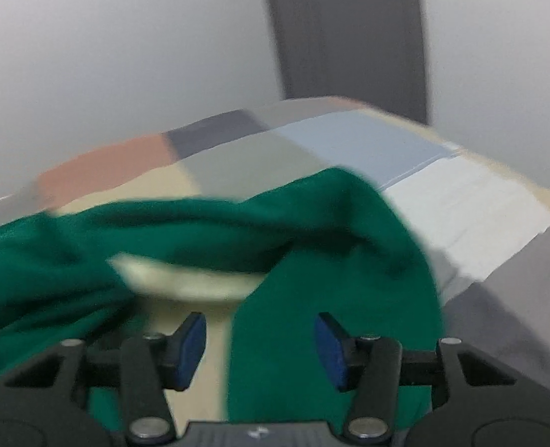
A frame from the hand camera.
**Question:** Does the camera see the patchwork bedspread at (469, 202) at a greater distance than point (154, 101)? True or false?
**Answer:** False

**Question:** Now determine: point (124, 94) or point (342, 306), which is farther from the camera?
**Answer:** Point (124, 94)

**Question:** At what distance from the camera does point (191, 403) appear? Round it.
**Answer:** About 0.2 metres

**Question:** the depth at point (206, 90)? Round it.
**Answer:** About 1.6 metres

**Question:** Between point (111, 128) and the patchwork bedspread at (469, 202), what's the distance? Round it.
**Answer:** About 1.5 metres

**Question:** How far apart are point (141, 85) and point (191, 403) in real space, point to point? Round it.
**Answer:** About 1.6 metres

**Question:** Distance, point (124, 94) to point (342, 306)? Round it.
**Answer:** About 1.5 metres

